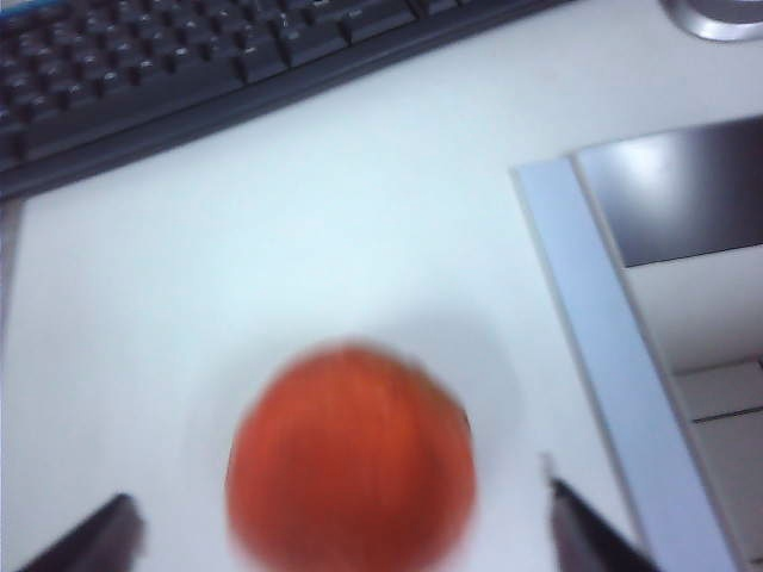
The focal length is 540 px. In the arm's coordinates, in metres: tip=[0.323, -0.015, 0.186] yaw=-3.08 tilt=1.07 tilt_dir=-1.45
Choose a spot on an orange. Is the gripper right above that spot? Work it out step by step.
Orange: pixel (352, 453)
Where the gripper would land: (372, 541)
Gap right in the image ≈ -0.006 m
Gap up in the image ≈ 0.020 m
Image right, in the arm's axes = (cos(yaw), sin(yaw)) = (cos(-3.08), sin(-3.08)) = (-0.998, -0.062)
Image up, in the arm's axes = (-sin(yaw), cos(yaw)) = (0.062, -0.998)
Move = gap right × image right + gap up × image up = -0.006 × (-0.998, -0.062) + 0.020 × (0.062, -0.998) = (0.007, -0.020) m
Goal = tip + move = (0.323, -0.015) + (0.007, -0.020) = (0.330, -0.035) m
Length of the move = √(0.007² + (-0.020)²) = 0.021 m
Lined up (within 0.02 m)? 0.021 ≥ 0.02, so no
